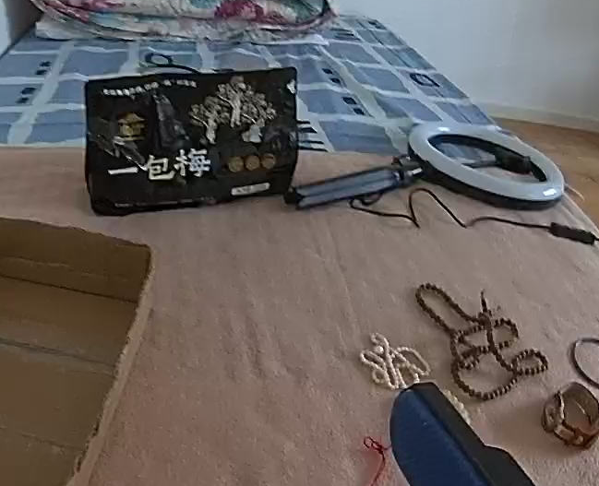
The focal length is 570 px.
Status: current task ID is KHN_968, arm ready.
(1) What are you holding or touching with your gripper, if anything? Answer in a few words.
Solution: Nothing that can be seen.
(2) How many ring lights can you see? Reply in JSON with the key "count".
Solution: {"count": 1}
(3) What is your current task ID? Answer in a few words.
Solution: KHN_968
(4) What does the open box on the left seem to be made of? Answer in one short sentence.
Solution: It seems to be made of brown cardboard.
(5) What's the z-distance of the black snack bag at column 192, row 141 from the camera, in millimeters? Reply in plain English.
Solution: Close to 594 millimeters.
